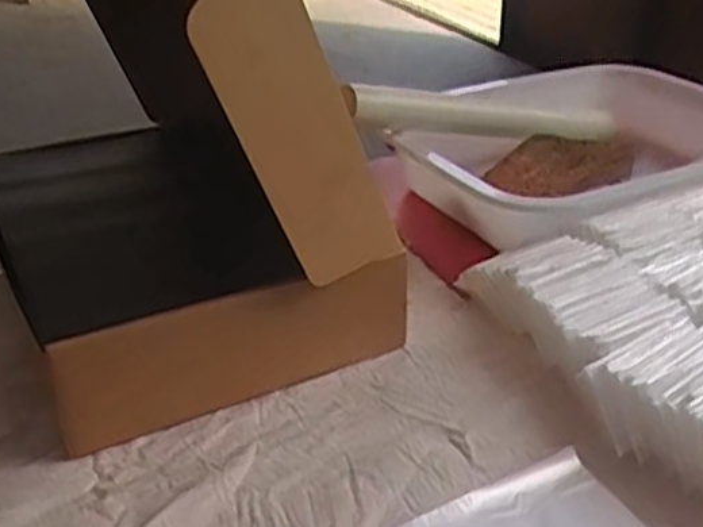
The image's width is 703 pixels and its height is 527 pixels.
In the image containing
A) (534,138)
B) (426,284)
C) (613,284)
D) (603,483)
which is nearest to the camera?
(603,483)

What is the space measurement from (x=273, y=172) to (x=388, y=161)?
0.312m

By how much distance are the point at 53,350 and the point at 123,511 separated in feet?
0.346

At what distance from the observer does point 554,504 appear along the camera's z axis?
502 mm

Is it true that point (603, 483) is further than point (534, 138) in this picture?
No

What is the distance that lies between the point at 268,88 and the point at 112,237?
7.81 inches

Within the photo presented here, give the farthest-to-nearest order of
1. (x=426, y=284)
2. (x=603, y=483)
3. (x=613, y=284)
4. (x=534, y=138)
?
(x=534, y=138) > (x=426, y=284) > (x=613, y=284) > (x=603, y=483)

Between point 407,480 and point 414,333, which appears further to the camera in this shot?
point 414,333

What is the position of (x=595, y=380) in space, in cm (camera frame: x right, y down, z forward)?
(15.9, 7.6, 55.2)

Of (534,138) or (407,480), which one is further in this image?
(534,138)

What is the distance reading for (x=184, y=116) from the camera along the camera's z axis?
847 mm

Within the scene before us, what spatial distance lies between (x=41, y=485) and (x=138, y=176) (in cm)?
35.3

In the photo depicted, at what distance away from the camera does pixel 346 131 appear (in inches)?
24.46

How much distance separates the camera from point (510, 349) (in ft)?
2.120

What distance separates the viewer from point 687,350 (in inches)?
21.97

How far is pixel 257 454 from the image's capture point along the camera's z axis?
1.812 feet

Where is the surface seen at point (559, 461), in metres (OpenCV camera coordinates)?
(0.131, 0.125, 0.536)

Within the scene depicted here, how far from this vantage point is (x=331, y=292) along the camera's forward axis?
58.2 cm

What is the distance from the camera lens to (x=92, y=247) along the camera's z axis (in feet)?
2.222

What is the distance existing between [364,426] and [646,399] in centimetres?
18.3

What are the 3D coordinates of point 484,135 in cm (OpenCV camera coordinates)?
(14.0, -13.4, 89.6)

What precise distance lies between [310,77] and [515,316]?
241 mm

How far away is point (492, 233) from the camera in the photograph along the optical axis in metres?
0.756
